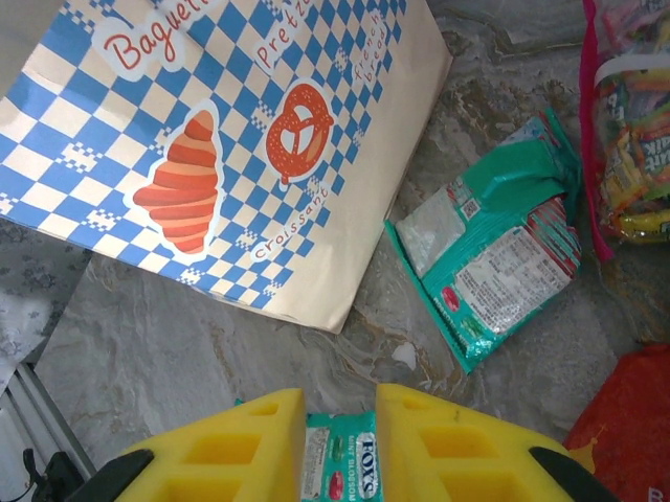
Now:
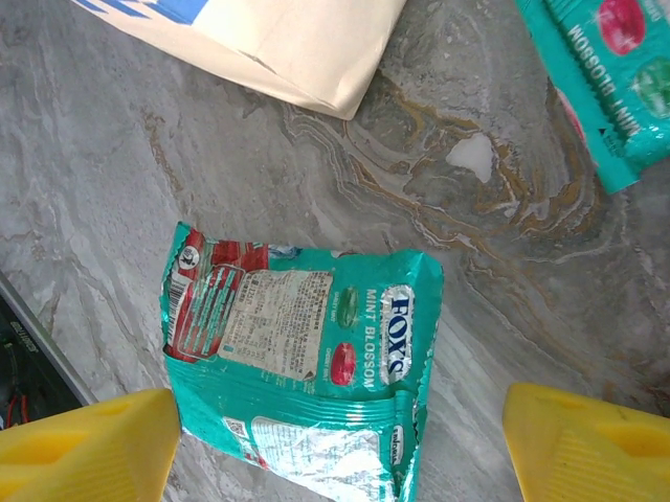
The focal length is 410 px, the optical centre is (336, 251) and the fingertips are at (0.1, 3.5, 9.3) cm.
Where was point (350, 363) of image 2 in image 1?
[340, 484]
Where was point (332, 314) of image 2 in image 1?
[329, 453]
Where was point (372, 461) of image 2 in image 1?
out of view
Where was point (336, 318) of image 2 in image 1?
[332, 456]
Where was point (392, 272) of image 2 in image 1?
[362, 425]
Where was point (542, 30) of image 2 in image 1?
[423, 297]
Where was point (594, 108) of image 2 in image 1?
[448, 334]
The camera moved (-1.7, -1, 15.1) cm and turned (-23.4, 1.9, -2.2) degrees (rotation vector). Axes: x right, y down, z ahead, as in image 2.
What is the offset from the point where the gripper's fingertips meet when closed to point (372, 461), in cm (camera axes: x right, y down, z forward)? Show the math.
Same point in image 1: out of view, so can't triangulate
Depth by eye: about 17.5 cm
Right of the camera = (x - centre x) * depth / focal length = (372 - 336) * 17.5 / 410 = 1.5 cm
Down from the camera = (y - centre y) * depth / focal length = (461 - 251) * 17.5 / 410 = 9.0 cm
From the fingertips = (right, down, depth) - fingertips = (1.5, 9.0, 17.5) - (0.1, 3.5, 9.3) = (1.4, 5.5, 8.2) cm
Is that point where the fingertips would close? no
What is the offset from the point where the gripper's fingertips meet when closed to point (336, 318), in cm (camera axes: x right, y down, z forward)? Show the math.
Same point in image 1: (332, 456)
Lens distortion: small
Corrected for the turn = (332, 456) rotated by (23.4, -1.9, 2.2) degrees = (315, 273)
Shift in y = 273 - 318 = -45 px
Pixels from centre = 273 - 251 = 22 px
Depth = (focal length * move down - pixels from centre * move ahead) / shift = (410 * (-1) - 22 * 15.1) / (-45) = (-410 - 332.2) / (-45) = -742.2 / (-45) = 16.5 cm
Right of the camera = (x - centre x) * depth / focal length = (336 - 336) * 16.5 / 410 = 0.0 cm
Down from the camera = (y - centre y) * depth / focal length = (318 - 251) * 16.5 / 410 = 2.7 cm
From the fingertips = (right, down, depth) - fingertips = (0.0, 2.7, 16.5) - (0.1, 3.5, 9.3) = (-0.1, -0.8, 7.2) cm
Is that point where the fingertips would close? no
